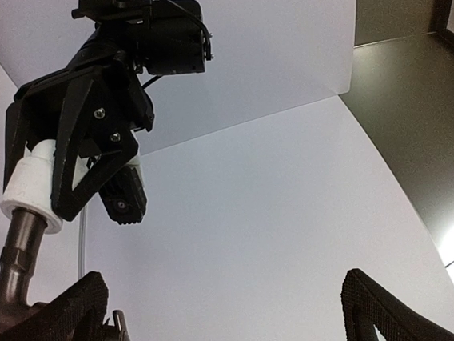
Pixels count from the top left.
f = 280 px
In tool coordinates, the vertical delta from the gripper's pointing axis to the white fitting at [29, 186] is 2.1 cm up.
The side offset from the fingertips to the white fitting at [29, 186] works out to 10.0 cm left.
The remaining forward travel before the fingers are even with the white fitting at [29, 186] is 3.1 cm.
